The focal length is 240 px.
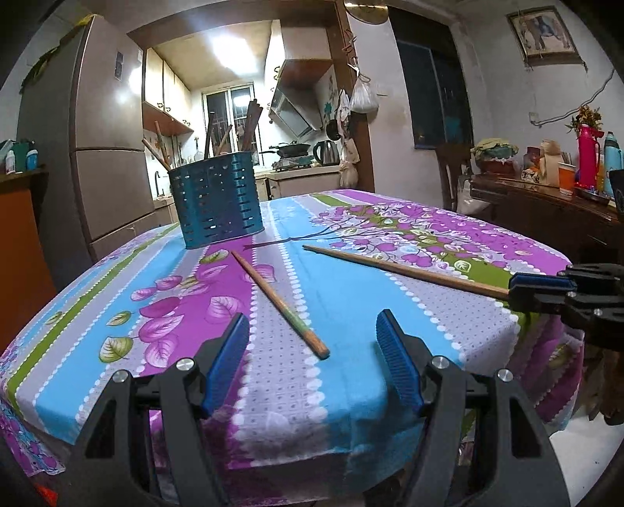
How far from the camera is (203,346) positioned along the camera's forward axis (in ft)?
0.289

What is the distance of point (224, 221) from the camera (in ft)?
1.199

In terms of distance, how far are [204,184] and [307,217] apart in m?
0.194

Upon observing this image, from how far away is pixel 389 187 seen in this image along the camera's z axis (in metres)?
1.454

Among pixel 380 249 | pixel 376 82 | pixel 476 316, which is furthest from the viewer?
pixel 376 82

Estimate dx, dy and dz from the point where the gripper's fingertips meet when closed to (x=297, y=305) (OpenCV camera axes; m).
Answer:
(-0.011, 0.000, 0.042)

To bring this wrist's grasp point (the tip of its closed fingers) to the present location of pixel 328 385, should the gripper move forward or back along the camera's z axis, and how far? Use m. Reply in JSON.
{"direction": "back", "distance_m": 0.029}

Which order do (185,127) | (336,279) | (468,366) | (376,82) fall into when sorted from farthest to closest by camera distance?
(185,127) > (376,82) > (336,279) > (468,366)

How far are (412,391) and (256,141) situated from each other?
3650 mm

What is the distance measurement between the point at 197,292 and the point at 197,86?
11.883ft

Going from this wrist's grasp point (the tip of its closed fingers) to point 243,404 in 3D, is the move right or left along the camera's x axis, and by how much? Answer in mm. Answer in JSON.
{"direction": "left", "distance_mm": 32}

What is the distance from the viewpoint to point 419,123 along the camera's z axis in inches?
54.74

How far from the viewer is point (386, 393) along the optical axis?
0.092 m

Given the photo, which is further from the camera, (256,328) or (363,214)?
(363,214)

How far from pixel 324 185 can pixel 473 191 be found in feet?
3.436

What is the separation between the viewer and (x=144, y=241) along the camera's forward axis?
20.49 inches

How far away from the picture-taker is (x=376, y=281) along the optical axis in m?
0.188

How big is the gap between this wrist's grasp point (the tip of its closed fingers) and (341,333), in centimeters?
2.1

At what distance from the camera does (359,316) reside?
14.9cm

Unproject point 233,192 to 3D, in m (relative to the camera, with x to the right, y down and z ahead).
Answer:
(-0.125, -0.103, 0.355)

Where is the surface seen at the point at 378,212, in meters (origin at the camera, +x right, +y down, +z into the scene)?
(0.112, -0.078, 0.397)

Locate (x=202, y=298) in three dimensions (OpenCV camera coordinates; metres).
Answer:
(-0.100, 0.037, 0.199)

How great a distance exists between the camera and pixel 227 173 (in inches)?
13.41

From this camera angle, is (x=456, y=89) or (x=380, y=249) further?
(x=456, y=89)

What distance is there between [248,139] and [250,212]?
0.120 metres

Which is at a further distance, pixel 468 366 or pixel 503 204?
pixel 503 204

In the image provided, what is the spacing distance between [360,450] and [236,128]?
12.045ft
